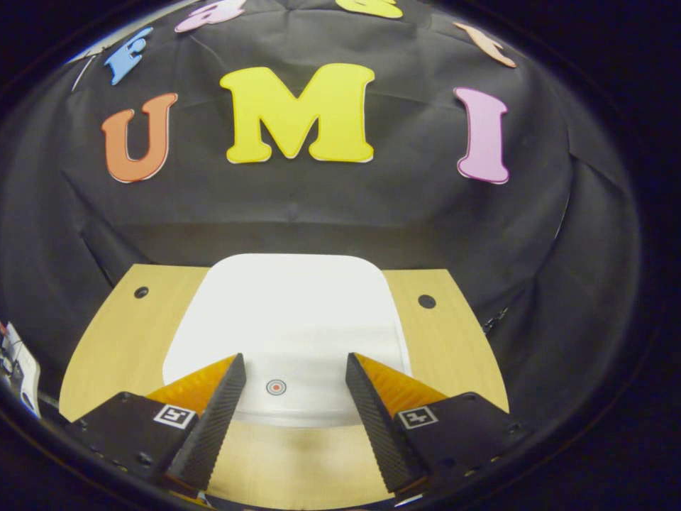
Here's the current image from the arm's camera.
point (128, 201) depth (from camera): 18.1 in.
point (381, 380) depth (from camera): 4.4 in.
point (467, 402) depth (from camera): 2.7 in.
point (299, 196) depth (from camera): 21.5 in.
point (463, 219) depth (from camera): 23.1 in.
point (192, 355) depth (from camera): 5.7 in.
